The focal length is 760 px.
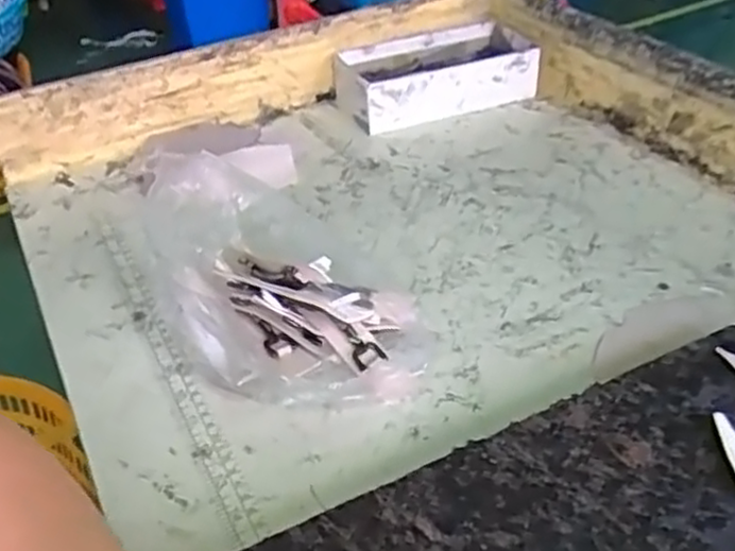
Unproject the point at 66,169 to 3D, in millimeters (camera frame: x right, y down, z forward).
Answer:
(-282, -99, 712)

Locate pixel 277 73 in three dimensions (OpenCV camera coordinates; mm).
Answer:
(-93, -209, 792)

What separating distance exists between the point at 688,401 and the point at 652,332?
80 millimetres

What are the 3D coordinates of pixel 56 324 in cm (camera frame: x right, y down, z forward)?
(-22.0, 3.5, 53.5)

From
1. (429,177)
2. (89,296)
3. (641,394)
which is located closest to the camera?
(641,394)

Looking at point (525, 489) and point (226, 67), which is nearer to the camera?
point (525, 489)

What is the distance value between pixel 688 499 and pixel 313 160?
0.454 metres

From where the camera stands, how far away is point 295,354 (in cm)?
49.1

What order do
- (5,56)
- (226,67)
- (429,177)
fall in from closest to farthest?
(429,177) < (226,67) < (5,56)

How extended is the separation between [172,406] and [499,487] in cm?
20.7

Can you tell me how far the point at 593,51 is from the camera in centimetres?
73.8

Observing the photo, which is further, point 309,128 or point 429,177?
point 309,128

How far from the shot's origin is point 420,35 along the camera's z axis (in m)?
0.821

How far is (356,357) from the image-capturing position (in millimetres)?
471

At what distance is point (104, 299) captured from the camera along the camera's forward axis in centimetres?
55.6

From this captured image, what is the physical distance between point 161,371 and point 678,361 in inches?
12.42

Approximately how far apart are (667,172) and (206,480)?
0.468 metres

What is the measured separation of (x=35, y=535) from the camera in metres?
0.275

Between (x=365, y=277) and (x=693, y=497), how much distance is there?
0.243 meters

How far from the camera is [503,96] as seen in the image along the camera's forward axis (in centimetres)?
78.1

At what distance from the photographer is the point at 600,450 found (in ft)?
1.271

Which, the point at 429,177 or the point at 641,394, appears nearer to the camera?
the point at 641,394

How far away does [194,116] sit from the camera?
74.9cm
